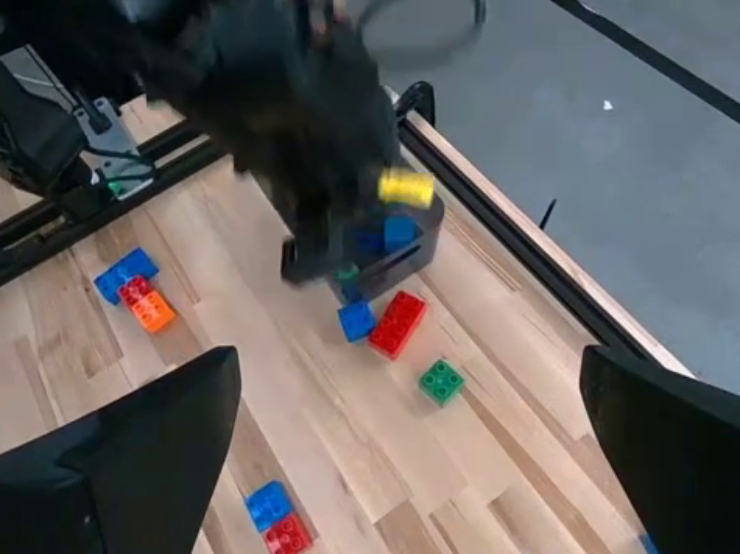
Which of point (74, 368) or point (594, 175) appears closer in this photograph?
point (74, 368)

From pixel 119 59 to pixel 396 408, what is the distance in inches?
14.33

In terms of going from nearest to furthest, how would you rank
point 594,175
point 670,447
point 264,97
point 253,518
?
point 670,447 < point 264,97 < point 253,518 < point 594,175

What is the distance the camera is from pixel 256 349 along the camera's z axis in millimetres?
533

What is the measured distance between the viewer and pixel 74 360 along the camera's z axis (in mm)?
551

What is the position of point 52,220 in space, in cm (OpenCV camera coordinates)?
(-40.5, -7.2, 64.1)

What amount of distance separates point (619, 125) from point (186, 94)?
1.731 meters

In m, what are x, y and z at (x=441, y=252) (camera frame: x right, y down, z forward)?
(0.079, -0.026, 0.561)

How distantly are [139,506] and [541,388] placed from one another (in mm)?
463

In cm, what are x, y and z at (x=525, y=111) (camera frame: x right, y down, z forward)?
(54.1, -57.6, 176.3)

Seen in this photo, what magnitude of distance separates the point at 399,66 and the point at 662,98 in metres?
0.928

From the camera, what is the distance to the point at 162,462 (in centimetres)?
7.5

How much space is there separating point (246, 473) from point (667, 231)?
1.459 meters

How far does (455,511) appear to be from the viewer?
0.442m

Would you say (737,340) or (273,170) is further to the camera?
(737,340)

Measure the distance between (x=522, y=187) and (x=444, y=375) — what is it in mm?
1275

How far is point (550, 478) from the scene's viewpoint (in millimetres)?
445

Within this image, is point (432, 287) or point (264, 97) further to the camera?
point (432, 287)

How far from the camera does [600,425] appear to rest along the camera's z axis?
0.325 ft

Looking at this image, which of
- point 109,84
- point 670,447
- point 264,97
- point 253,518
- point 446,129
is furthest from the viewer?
point 446,129

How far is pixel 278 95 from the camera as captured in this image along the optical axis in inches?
10.54

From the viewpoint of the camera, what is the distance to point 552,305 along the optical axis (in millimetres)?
518

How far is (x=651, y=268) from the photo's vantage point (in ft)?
4.742
